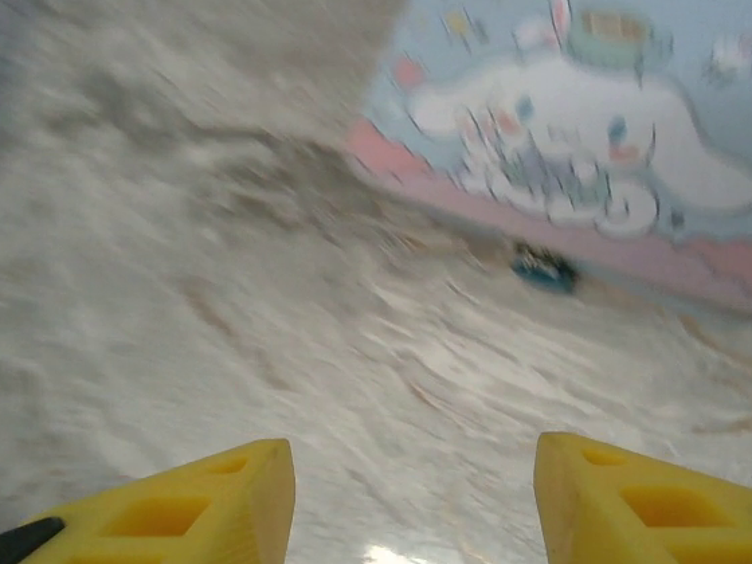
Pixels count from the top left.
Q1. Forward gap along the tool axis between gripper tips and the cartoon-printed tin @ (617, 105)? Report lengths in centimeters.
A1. 11.9 centimeters

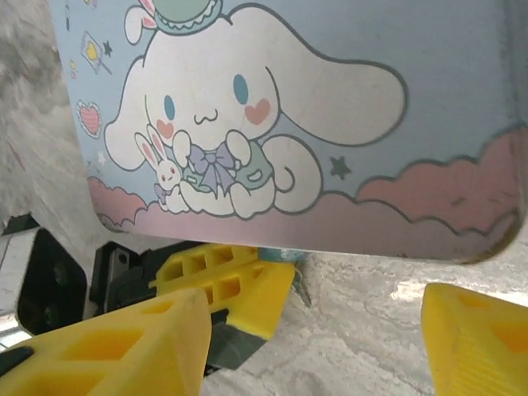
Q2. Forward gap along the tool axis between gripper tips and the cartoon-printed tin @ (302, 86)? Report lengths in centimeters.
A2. 2.3 centimeters

